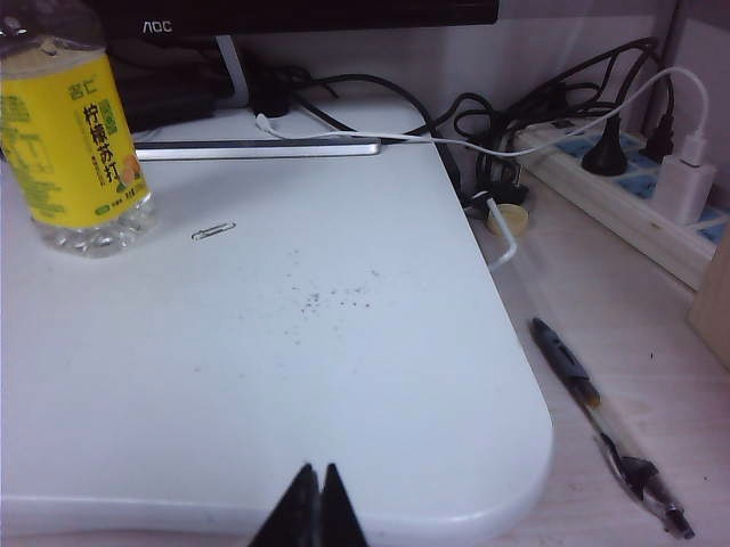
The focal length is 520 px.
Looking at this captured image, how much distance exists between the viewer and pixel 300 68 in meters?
0.528

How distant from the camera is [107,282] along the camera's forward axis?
291mm

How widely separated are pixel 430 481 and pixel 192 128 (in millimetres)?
409

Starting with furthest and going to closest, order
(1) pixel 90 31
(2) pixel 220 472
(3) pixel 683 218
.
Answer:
1. (3) pixel 683 218
2. (1) pixel 90 31
3. (2) pixel 220 472

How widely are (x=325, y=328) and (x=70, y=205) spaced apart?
16.3cm

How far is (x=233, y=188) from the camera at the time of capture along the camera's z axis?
0.383 m

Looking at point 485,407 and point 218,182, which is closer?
point 485,407

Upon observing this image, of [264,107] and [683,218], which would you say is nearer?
[683,218]

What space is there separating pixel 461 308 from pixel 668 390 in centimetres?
13.1

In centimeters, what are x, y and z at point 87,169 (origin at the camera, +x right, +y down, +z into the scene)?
(-15.5, -5.6, 28.4)

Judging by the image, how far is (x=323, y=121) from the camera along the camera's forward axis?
0.489 meters

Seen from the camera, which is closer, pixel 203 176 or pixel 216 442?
pixel 216 442

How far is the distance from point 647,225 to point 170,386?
33.9 cm

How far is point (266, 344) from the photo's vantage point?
244mm

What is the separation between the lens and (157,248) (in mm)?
318

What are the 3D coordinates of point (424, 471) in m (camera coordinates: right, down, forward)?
(0.019, 0.072, 0.187)

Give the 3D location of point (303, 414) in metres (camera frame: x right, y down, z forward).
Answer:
(-0.027, 0.058, 0.210)

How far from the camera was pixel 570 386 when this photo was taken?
29.1 cm

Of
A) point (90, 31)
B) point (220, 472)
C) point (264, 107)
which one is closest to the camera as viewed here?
point (220, 472)

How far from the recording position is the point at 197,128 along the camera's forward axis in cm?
48.3

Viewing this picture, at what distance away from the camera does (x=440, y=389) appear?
0.218 m

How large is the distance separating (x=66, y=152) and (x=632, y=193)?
38.7 cm

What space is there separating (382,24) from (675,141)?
279 millimetres
